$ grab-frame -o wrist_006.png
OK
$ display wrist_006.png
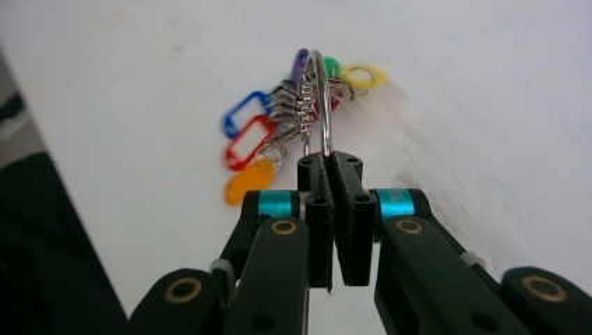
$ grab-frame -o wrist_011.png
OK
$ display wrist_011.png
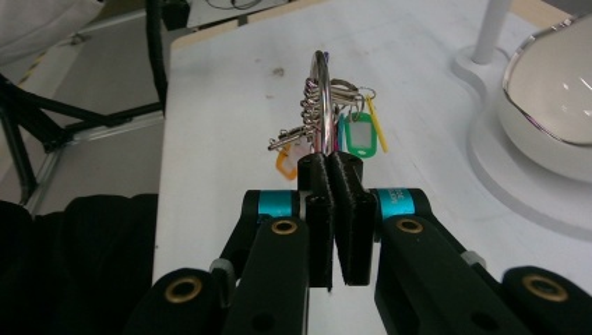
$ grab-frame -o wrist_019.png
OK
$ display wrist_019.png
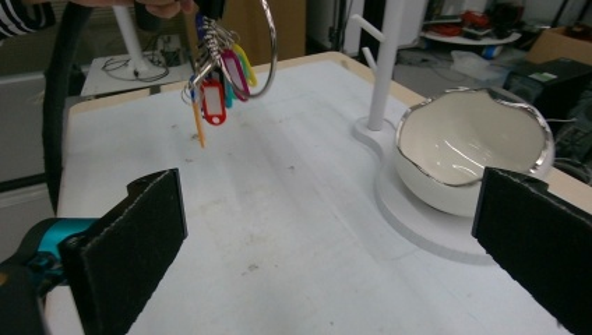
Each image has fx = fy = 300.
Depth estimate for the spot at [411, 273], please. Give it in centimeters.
26.7 centimetres
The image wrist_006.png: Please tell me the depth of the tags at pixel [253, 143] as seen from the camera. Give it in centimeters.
22.6 centimetres
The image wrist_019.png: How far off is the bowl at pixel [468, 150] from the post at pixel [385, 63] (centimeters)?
13.8 centimetres
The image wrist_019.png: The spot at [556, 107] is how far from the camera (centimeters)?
137.2 centimetres
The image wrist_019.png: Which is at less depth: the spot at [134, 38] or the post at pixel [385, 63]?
The post at pixel [385, 63]
